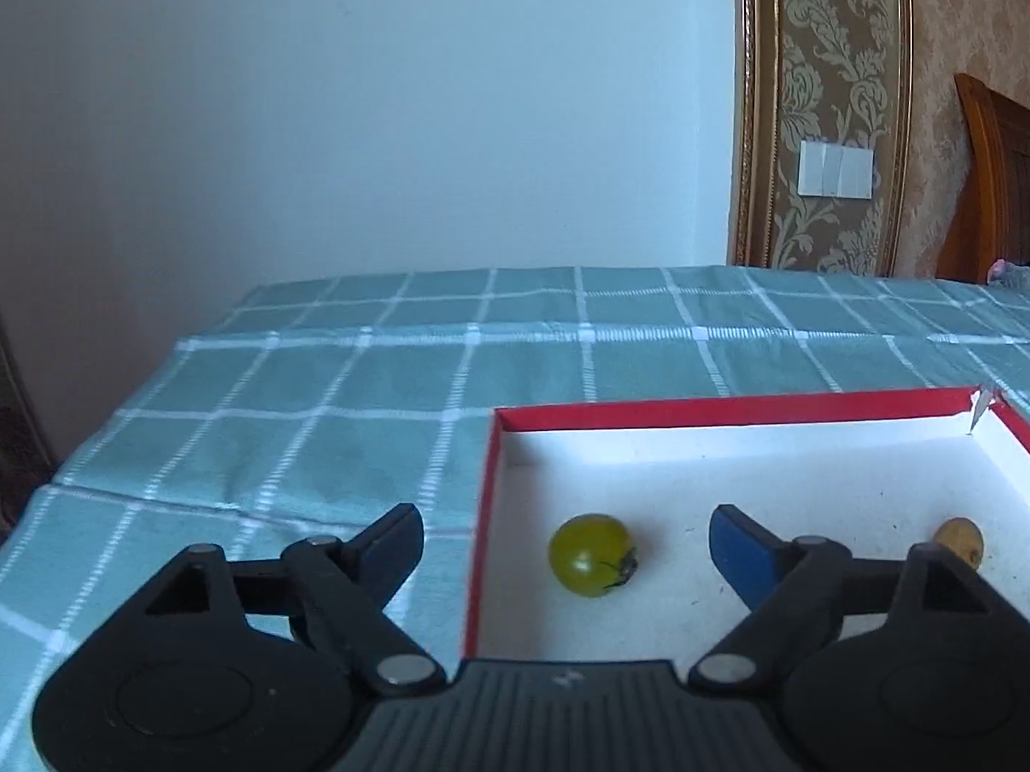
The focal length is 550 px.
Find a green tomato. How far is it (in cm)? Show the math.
Pixel: (593, 555)
Endpoints: (554, 574), (630, 533)
Size in the image = sqrt((630 - 554)^2 + (574 - 533)^2) = 86 px
Actual size ≈ 3.4 cm
Depth = focal length * actual size / size in the image = 550 * 3.4 / 86 = 21.7 cm
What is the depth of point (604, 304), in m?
0.494
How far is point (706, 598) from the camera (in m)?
0.208
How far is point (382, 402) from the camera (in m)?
0.349
